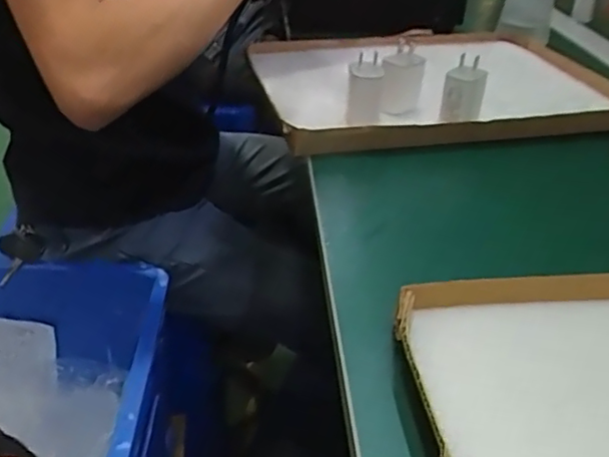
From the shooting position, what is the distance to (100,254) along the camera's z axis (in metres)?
0.773

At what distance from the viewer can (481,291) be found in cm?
34.6

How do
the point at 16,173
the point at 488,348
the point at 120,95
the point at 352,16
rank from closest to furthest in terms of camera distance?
the point at 488,348 < the point at 120,95 < the point at 16,173 < the point at 352,16

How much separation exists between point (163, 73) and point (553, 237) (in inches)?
14.83

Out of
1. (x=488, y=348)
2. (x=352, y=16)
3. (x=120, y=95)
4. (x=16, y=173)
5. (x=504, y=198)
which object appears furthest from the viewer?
(x=352, y=16)

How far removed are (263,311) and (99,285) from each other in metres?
0.206

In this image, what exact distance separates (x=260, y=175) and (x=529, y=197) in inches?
22.07

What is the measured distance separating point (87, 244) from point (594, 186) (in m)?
0.582

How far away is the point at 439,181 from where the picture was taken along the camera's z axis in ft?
1.815

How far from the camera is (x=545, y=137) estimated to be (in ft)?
1.899

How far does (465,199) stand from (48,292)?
20.29 inches

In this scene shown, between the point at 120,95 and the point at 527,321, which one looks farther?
the point at 120,95

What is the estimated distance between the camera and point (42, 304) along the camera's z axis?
772mm

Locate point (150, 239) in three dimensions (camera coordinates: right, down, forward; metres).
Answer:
(-0.196, 0.013, 0.787)

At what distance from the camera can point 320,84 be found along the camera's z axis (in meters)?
0.672

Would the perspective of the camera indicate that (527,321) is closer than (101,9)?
Yes

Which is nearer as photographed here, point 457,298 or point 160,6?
point 457,298

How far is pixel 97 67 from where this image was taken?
491mm

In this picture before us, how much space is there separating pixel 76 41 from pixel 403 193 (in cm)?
30.4

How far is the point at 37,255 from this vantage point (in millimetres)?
778

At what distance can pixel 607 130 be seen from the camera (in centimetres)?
57.3

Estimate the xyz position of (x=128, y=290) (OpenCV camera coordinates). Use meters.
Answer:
(-0.214, 0.075, 0.750)

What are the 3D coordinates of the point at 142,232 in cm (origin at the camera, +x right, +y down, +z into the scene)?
(-20.6, 0.4, 78.6)
